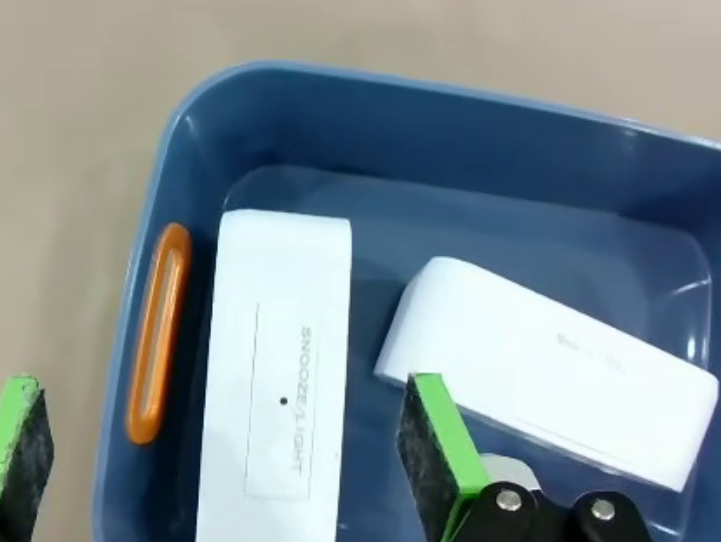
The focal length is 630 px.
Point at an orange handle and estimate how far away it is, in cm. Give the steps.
Location: (169, 271)
Opposite edges: (138, 443), (177, 224)
Size in the image = sqrt((177 - 138)^2 + (443 - 224)^2) = 222 px
Physical size: about 8.2 cm
Distance = focal length * physical size / size in the image = 630 * 8.2 / 222 = 23.3 cm
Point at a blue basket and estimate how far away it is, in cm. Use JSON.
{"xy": [676, 237], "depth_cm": 28.5}
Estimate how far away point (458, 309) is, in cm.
20.9
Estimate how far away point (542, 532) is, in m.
0.090
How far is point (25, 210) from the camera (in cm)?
31.6
